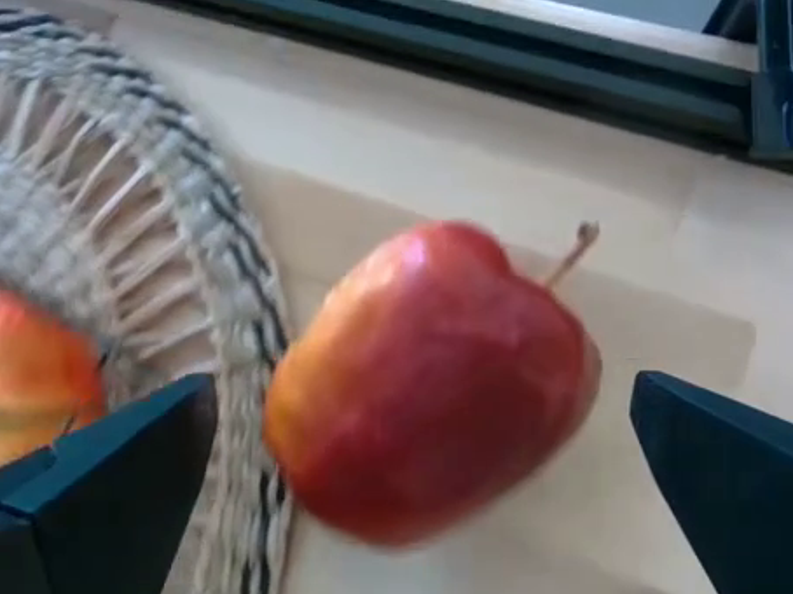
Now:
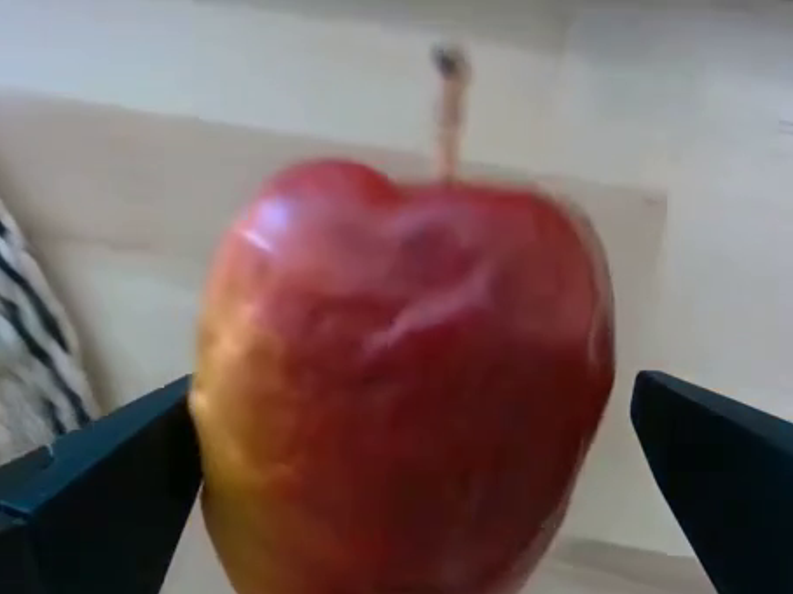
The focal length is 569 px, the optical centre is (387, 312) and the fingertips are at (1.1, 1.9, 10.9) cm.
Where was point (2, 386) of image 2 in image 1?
[233, 381]
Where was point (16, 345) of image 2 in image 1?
[253, 352]
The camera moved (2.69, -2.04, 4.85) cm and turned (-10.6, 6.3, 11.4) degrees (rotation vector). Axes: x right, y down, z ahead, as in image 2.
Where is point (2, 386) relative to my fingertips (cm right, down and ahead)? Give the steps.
Same point in image 1: (233, 381)
Lens distortion: small
Without the rotation = (233, 381) rotated by (10.6, -6.3, -11.4) degrees = (173, 313)
Disparity in x = 173 - 2 = 171 px
Pixels from centre = 173 - 387 = -214 px
Depth = (focal length · move right - pixels from centre · move ahead) / disparity = (569 · 2.69 - (-214) · 4.85) / 171 = (1530.61 - (-1037.9)) / 171 = 2568.51 / 171 = 15.0 cm
Right of the camera ≈ -10.3 cm
Down from the camera ≈ 2.0 cm
Offset = (right, down, depth) - fingertips = (-10.3, 2.0, 15.0) - (1.1, 1.9, 10.9) = (-11.4, 0.1, 4.1) cm
Between the fingers? no
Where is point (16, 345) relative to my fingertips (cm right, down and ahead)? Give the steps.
Same point in image 1: (253, 352)
Lens distortion: small
Without the rotation = (253, 352) rotated by (10.6, -6.3, -11.4) degrees = (186, 280)
Disparity in x = 186 - 16 = 170 px
Pixels from centre = 186 - 387 = -201 px
Depth = (focal length · move right - pixels from centre · move ahead) / disparity = (569 · 2.69 - (-201) · 4.85) / 170 = (1530.61 - (-974.85)) / 170 = 2505.46 / 170 = 14.7 cm
Right of the camera = (x - centre x) · depth / focal length = (16 - 387) · 14.7 / 569 = -9.6 cm
Down from the camera = (y - centre y) · depth / focal length = (345 - 312) · 14.7 / 569 = 0.9 cm
Offset = (right, down, depth) - fingertips = (-9.6, 0.9, 14.7) - (1.1, 1.9, 10.9) = (-10.7, -1.0, 3.8) cm
Between the fingers? no
